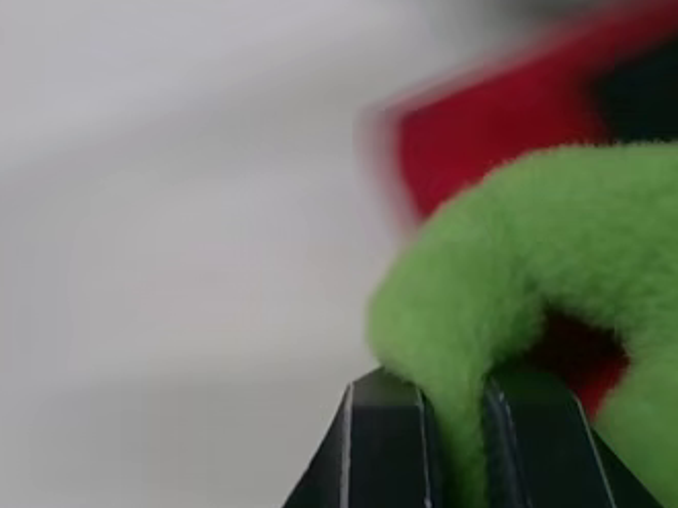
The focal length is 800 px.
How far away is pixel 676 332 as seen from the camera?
0.084m

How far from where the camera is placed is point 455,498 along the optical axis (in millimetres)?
75

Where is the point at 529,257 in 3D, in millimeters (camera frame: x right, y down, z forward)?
(22, 0, 90)

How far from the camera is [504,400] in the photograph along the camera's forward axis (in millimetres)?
76

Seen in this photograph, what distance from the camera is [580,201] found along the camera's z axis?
3.55 inches

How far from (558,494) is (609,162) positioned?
44 mm

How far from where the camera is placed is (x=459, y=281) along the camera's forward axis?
3.47 inches

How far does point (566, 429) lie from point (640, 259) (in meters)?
0.025

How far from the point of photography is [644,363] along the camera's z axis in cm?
8.5

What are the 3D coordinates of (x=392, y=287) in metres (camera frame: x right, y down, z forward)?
(0.006, 0.004, 0.091)

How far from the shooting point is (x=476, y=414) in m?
0.079

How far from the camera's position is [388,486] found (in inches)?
2.55

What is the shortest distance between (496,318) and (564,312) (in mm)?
11
